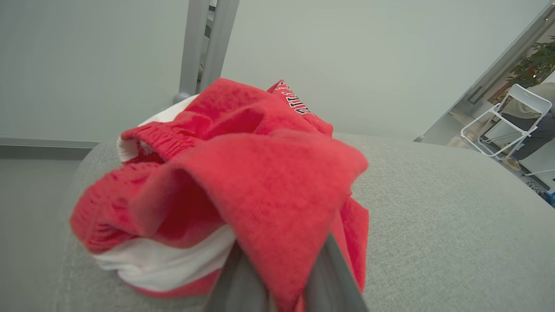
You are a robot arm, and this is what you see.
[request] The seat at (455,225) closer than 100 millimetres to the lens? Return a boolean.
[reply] False
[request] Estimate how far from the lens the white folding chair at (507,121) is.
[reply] Close to 1884 millimetres.
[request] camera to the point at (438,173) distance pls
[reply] That's 352 millimetres.
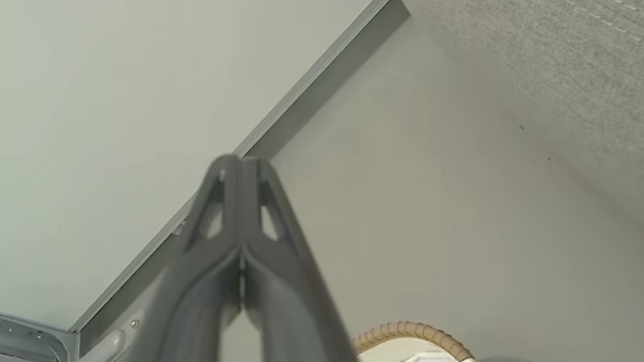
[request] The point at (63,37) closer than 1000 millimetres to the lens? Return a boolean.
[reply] True
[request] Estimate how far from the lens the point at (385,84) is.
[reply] Close to 829 millimetres.
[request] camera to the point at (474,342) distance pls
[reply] That's 572 millimetres.
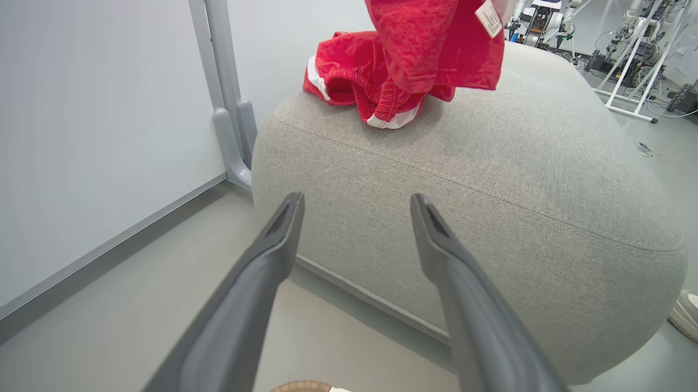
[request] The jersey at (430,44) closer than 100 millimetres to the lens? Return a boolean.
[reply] False
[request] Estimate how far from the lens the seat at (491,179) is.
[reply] Close to 288 millimetres.
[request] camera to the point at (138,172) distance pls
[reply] That's 503 millimetres.
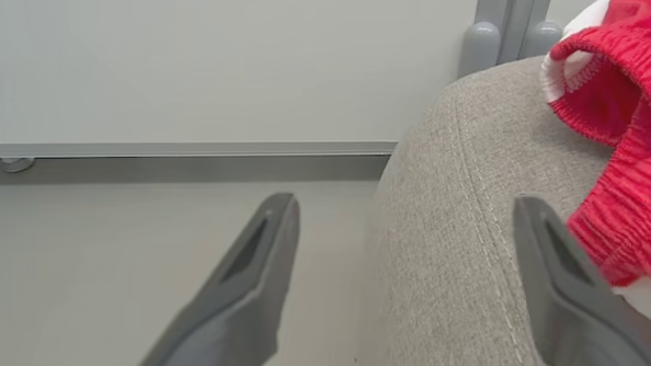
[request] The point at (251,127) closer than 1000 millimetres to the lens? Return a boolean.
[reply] True
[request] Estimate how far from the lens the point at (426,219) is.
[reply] Close to 253 millimetres.
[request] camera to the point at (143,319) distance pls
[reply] That's 590 millimetres.
